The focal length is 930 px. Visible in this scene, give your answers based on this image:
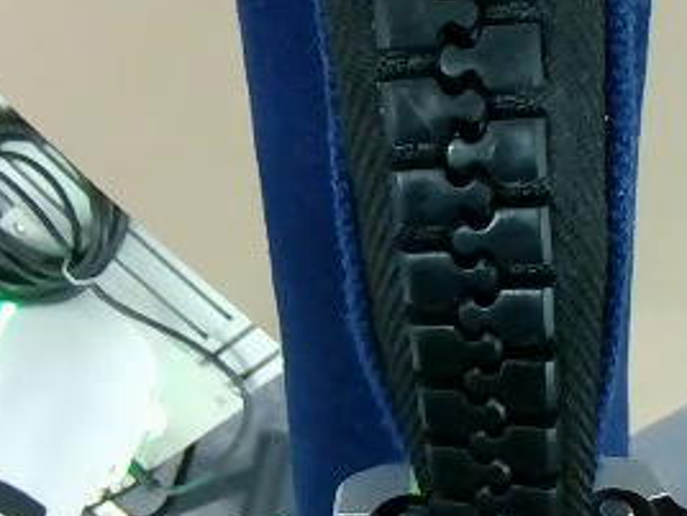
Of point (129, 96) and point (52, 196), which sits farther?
point (52, 196)

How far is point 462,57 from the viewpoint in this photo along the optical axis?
0.226 ft

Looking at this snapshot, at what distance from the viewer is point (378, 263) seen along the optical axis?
0.260 feet

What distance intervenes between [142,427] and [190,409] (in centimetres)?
4.8

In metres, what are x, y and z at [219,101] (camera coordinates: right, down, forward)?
(-0.063, -0.077, 0.458)

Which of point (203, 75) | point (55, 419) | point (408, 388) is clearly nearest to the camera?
point (408, 388)

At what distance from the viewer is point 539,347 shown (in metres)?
0.079

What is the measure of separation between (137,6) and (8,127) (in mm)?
241

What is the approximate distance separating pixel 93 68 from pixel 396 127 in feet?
1.374

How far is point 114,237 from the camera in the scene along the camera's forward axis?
656mm

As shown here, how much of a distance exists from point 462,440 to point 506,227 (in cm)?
2.2

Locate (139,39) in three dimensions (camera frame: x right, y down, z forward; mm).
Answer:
(-103, -105, 446)

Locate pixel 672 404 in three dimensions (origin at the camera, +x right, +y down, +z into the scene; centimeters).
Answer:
(19.2, 9.0, 52.3)

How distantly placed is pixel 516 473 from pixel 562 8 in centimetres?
4.3

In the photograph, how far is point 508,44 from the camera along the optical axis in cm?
6.8

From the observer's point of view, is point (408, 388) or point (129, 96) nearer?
point (408, 388)

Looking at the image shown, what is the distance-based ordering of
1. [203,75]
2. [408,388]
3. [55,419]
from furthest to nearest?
[55,419], [203,75], [408,388]

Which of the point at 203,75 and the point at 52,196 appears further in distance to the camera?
the point at 52,196

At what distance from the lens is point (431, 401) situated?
0.273 ft

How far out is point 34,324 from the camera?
686 mm

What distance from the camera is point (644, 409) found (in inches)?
20.80

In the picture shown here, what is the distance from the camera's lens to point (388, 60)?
7.0 centimetres
